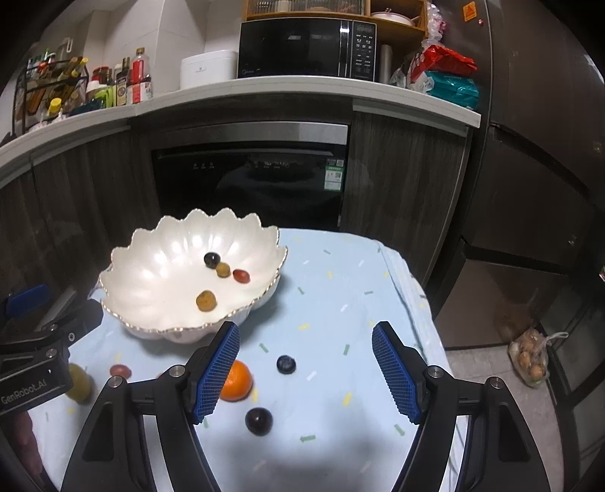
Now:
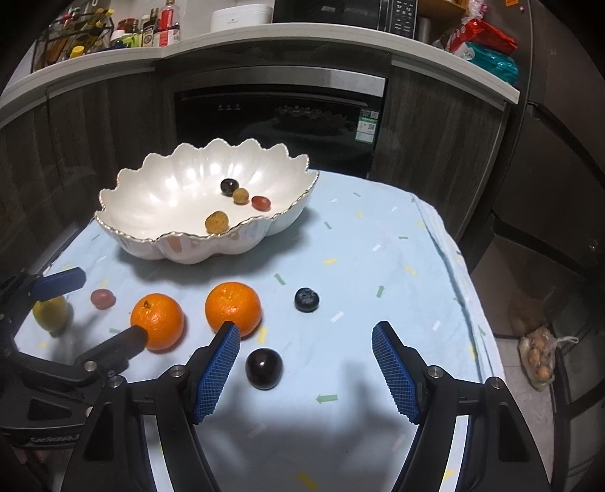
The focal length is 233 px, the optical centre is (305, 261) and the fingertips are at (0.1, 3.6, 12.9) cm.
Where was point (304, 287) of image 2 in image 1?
[283, 355]
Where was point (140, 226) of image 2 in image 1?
[139, 303]
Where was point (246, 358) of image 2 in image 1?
[245, 415]
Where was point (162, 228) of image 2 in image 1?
[159, 307]
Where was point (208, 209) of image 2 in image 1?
[196, 284]
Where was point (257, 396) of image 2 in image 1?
[255, 440]
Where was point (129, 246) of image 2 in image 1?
[138, 333]
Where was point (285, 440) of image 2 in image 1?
[280, 469]
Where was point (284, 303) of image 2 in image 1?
[269, 368]
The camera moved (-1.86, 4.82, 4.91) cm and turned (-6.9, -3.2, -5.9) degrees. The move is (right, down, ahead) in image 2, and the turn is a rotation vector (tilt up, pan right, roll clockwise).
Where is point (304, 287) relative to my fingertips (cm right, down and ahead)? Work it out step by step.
Match in image 1: (283, 355)
Lens distortion: too large to triangulate
Depth by eye ≈ 20.3 cm
Right of the camera = (x − centre x) × depth ÷ focal length = (304 − 305) × 20.3 ÷ 233 = -0.1 cm
Down from the camera = (y − centre y) × depth ÷ focal length = (287 − 261) × 20.3 ÷ 233 = 2.3 cm
Offset = (right, down, depth) − fingertips = (-0.1, 2.3, 20.3) − (0.1, 3.6, 12.9) = (-0.2, -1.3, 7.4) cm
Would closing now pinch that exact spot? no
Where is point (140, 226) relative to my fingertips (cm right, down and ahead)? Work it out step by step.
Match in image 1: (139, 303)
Lens distortion: too large to triangulate
Depth by eye ≈ 24.1 cm
Right of the camera ≈ -21.2 cm
Down from the camera ≈ -4.5 cm
Offset = (right, down, depth) − fingertips = (-21.2, -4.5, 24.1) − (0.1, 3.6, 12.9) = (-21.3, -8.1, 11.2) cm
Would closing now pinch that exact spot? no
